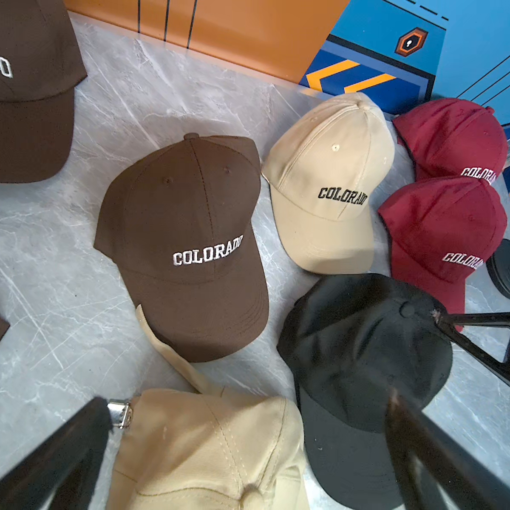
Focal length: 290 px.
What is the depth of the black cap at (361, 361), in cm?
31.8
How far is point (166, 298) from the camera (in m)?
0.30
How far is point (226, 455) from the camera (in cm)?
20.4
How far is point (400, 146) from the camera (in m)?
0.56
